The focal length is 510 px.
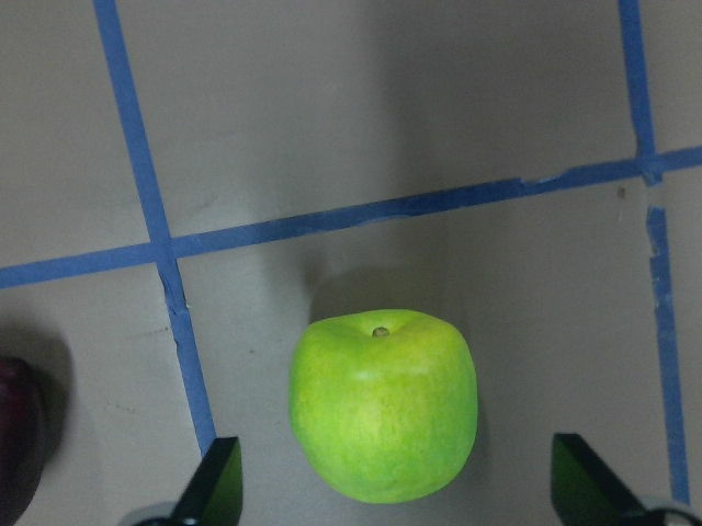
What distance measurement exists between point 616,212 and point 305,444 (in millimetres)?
183

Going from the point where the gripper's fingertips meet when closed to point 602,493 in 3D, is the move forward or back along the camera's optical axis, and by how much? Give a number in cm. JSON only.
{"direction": "back", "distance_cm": 4.6}

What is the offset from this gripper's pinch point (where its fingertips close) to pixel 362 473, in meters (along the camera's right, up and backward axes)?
(-0.009, -0.020, -0.028)

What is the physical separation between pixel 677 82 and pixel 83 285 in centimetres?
29.9

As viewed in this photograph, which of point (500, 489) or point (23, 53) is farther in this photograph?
point (500, 489)

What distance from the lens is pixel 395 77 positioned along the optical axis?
0.772 ft

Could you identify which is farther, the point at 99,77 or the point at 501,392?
the point at 501,392

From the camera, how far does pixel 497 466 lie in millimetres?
266

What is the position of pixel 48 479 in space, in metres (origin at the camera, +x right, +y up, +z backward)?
(-0.156, -0.110, -0.259)

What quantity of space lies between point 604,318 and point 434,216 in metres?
0.101

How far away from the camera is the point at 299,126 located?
237 millimetres

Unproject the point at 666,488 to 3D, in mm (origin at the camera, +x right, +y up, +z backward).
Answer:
(168, -120, -271)

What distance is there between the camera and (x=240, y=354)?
25.3 centimetres

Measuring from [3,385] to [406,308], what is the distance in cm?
18.5

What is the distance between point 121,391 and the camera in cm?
25.4

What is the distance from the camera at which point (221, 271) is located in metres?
0.246

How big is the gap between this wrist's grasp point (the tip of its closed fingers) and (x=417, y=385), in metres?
0.032

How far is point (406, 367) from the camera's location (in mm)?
189

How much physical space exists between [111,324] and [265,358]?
7.7 centimetres

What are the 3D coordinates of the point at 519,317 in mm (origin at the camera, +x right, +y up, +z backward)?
(83, -26, -254)

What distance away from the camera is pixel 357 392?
0.609ft

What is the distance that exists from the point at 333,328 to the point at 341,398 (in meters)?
0.033

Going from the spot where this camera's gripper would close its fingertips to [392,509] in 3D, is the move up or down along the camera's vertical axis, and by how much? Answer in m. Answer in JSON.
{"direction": "down", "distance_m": 0.071}

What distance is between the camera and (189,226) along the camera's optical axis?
0.242 meters

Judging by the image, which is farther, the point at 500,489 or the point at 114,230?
the point at 500,489
